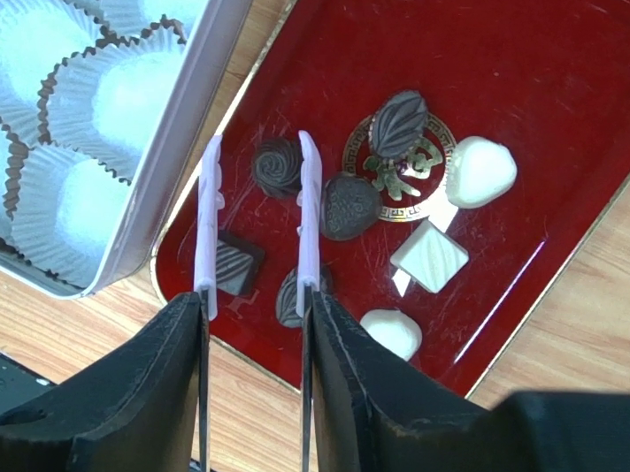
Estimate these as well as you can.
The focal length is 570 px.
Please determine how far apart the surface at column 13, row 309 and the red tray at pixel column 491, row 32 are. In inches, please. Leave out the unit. 11.4
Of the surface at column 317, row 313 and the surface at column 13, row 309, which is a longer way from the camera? surface at column 13, row 309
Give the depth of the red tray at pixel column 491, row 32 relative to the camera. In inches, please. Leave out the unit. 10.7
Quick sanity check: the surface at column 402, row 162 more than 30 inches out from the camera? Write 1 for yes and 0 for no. 0
